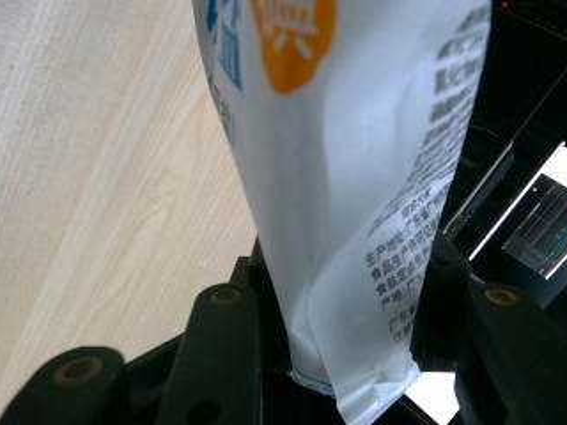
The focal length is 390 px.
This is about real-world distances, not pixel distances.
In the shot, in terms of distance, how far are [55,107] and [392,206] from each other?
0.18m

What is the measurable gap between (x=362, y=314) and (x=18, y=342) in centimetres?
27.3

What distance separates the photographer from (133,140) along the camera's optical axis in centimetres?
23.0

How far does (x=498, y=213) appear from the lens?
1.29 m

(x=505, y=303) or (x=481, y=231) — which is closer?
(x=505, y=303)

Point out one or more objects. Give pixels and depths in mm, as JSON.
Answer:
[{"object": "pouch", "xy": [351, 177], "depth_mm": 56}]

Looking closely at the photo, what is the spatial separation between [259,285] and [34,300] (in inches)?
8.92

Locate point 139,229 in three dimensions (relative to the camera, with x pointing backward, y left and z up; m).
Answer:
(-0.278, 0.101, -0.012)

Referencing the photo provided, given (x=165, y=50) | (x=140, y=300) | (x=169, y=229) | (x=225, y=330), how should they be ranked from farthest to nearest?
(x=140, y=300) > (x=169, y=229) > (x=165, y=50) > (x=225, y=330)

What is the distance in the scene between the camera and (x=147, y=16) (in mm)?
191

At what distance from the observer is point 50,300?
25.9cm

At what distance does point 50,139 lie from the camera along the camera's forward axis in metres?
0.19

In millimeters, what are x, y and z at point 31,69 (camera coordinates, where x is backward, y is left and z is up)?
(-169, 106, 60)

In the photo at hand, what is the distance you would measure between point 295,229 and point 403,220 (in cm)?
2.0

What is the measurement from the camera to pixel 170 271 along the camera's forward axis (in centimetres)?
34.4

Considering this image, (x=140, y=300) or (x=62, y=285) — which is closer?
(x=62, y=285)

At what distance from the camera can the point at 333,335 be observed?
7.6cm

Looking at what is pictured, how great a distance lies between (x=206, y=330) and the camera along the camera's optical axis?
66 millimetres
